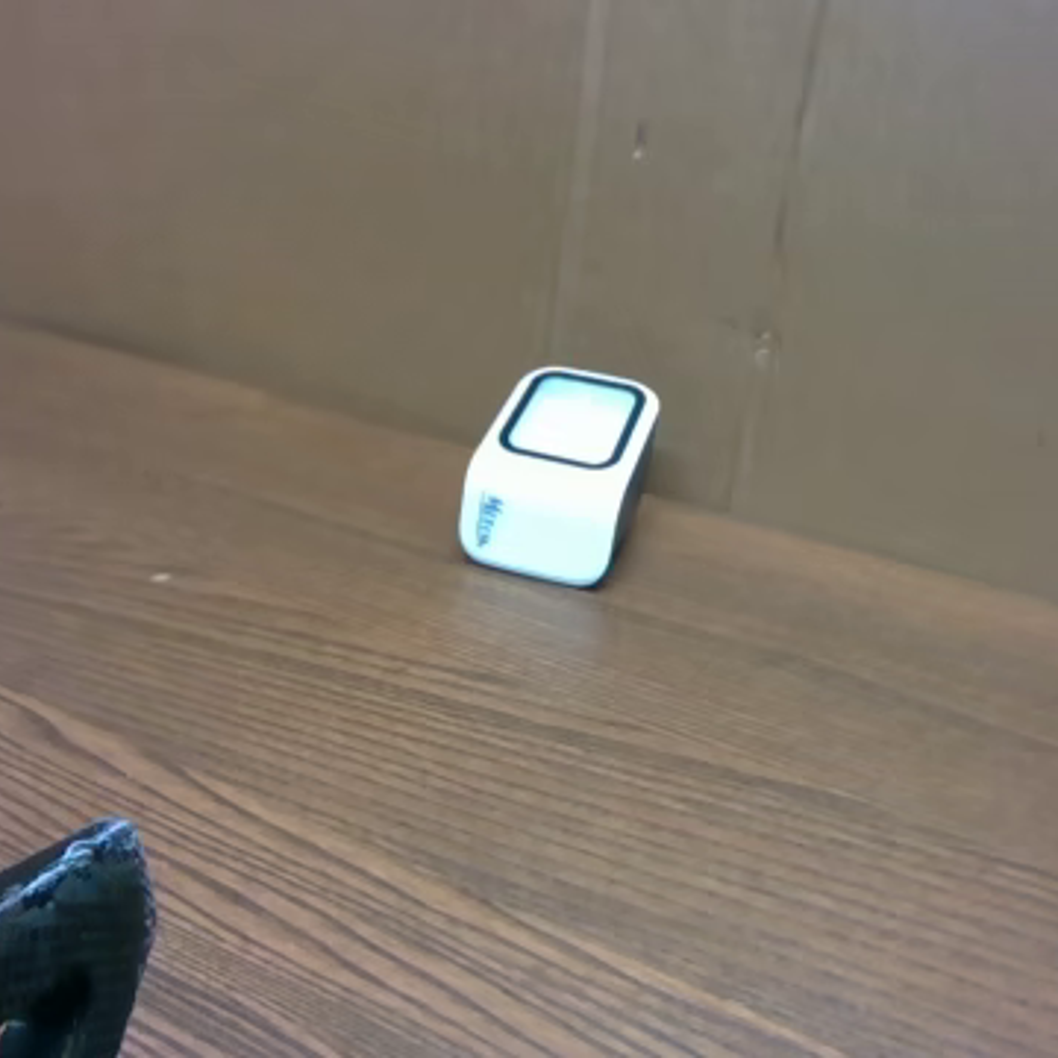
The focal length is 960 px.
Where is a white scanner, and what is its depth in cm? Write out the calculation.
Pixel: (556, 477)
Opposite edges: (474, 450), (636, 494)
Size in pixels = sqrt((636 - 474)^2 + (494 - 450)^2) = 168 px
Physical size: about 9.5 cm
Distance = focal length * physical size / size in pixels = 960 * 9.5 / 168 = 54.3 cm
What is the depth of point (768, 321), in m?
0.606
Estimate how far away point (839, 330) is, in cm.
59.0
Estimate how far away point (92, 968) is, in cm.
8.5
